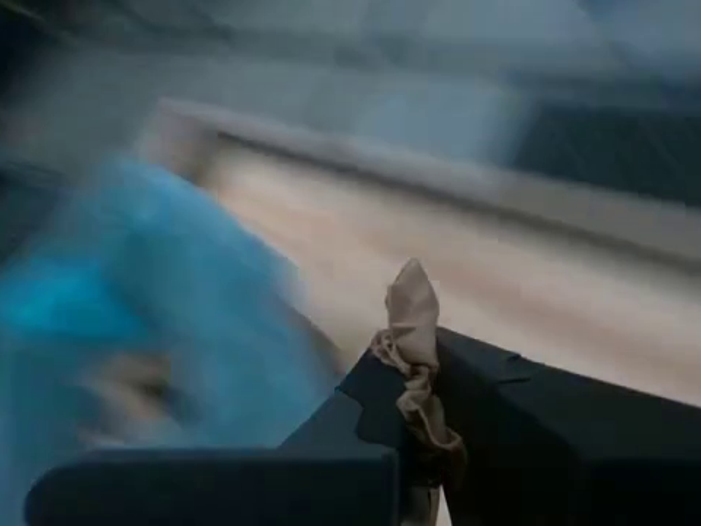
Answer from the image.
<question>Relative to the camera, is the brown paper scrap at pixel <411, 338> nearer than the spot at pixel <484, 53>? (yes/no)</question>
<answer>Yes</answer>
